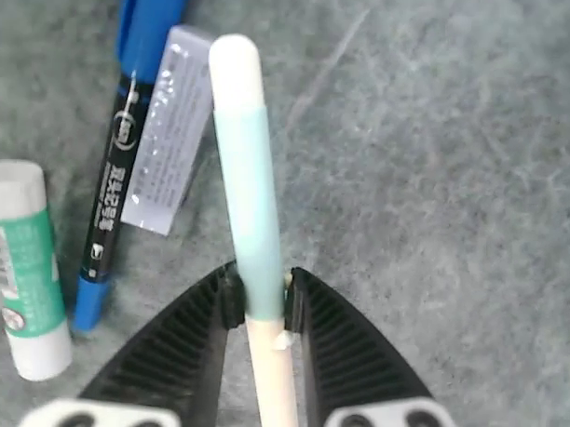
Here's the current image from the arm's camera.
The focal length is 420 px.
### Camera distance of the green-and-white glue stick at pixel (29, 267)? In meters, please.
0.138 metres.

### How distant is the green-and-white glue stick at pixel (29, 267) from the blue marker at pixel (127, 165)? In meters, please.
0.049 metres.

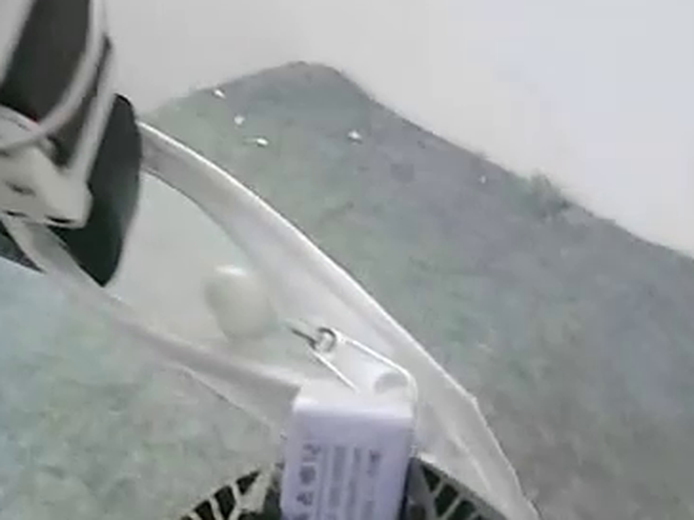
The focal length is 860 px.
### Camera distance of the point at (572, 345)? In meters, please.
0.426 metres.

### How distant is the point at (542, 157) from the point at (424, 263)? In meters, please.
0.128 metres.

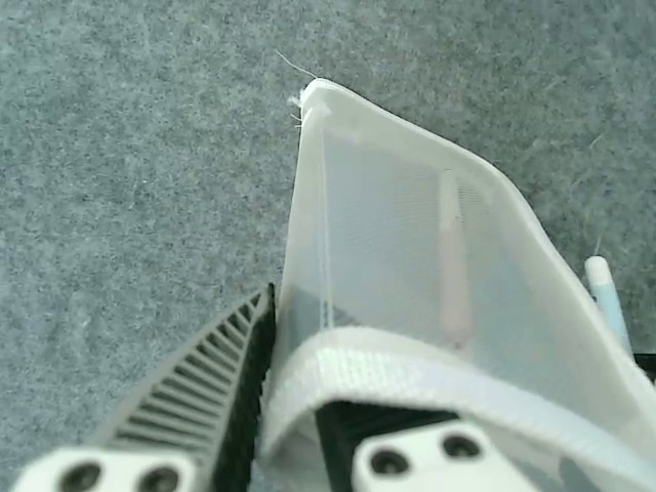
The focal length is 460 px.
### Camera distance of the point at (330, 25)? In meters, please.
0.256 metres.

### How distant is the point at (578, 205) from the point at (596, 163)? In meters, please.
0.028 metres.

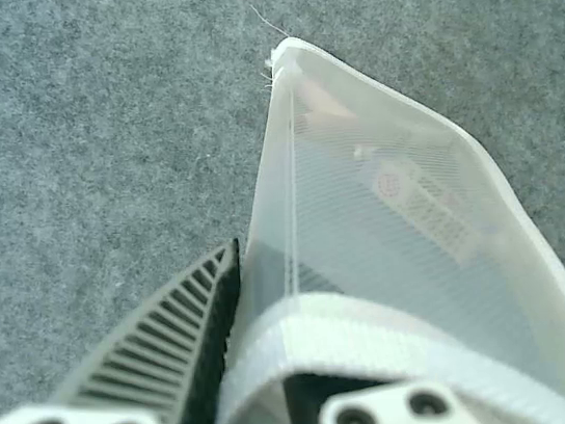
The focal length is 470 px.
### Camera distance of the point at (519, 48)? In meters, please.
0.270 metres.

### How distant is the point at (125, 9) from the point at (27, 323)? In meters, please.
0.167 metres.

